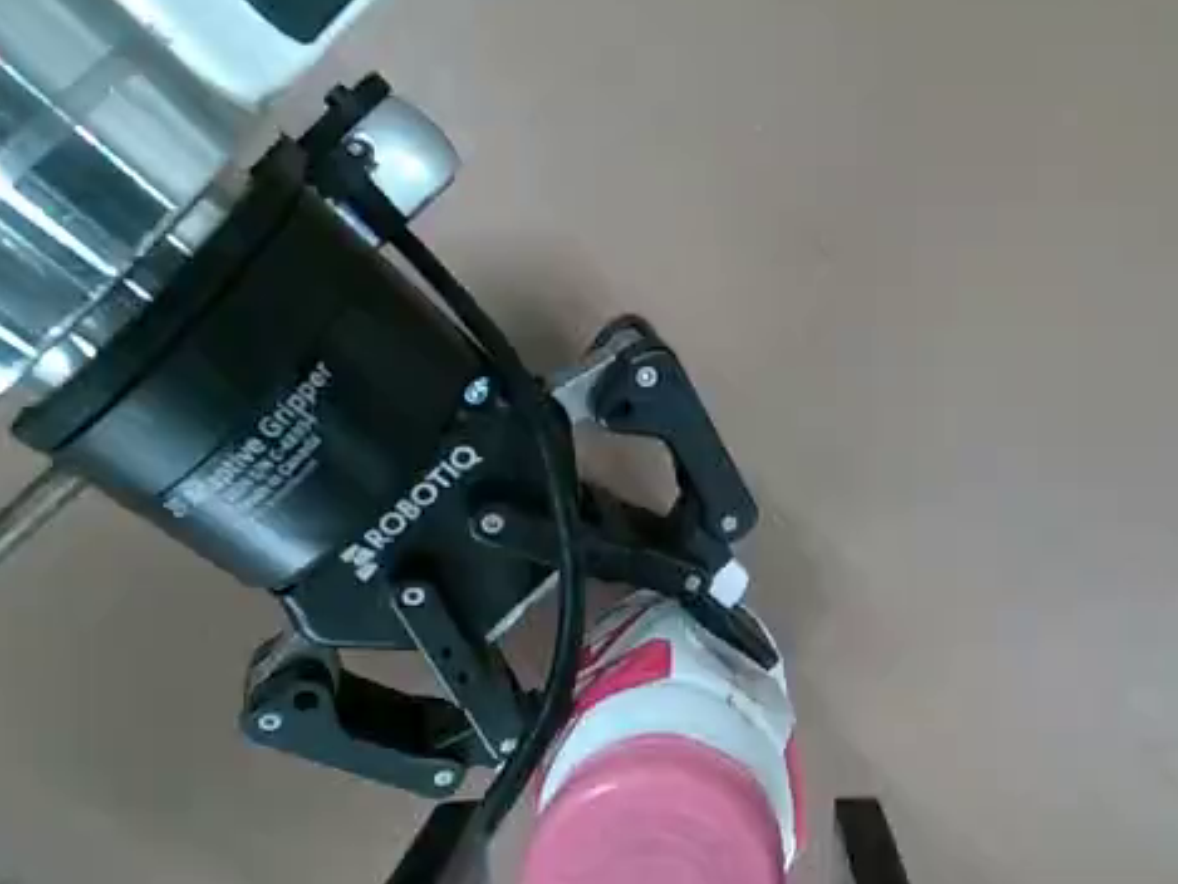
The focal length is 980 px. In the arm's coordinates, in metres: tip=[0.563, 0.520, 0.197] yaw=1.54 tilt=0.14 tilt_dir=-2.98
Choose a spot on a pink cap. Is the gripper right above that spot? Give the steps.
Pink cap: pixel (651, 882)
Where the gripper would land: (666, 832)
Error right in the picture ≈ -0.002 m
Error up in the picture ≈ -0.004 m
Picture right, in the arm's axes = (cos(yaw), sin(yaw)) = (cos(1.54), sin(1.54)) = (0.031, 1.000)
Picture up, in the arm's axes = (-sin(yaw), cos(yaw)) = (-1.000, 0.031)
Move = error right × picture right + error up × picture up = -0.002 × (0.031, 1.000) + (-0.004) × (-1.000, 0.031) = (0.004, -0.002) m
Goal = tip + move = (0.563, 0.520) + (0.004, -0.002) = (0.567, 0.518) m
Distance to move = √(0.004² + (-0.002)²) = 0.004 m
Lined up (within 0.02 m)? 0.004 < 0.02, so yes
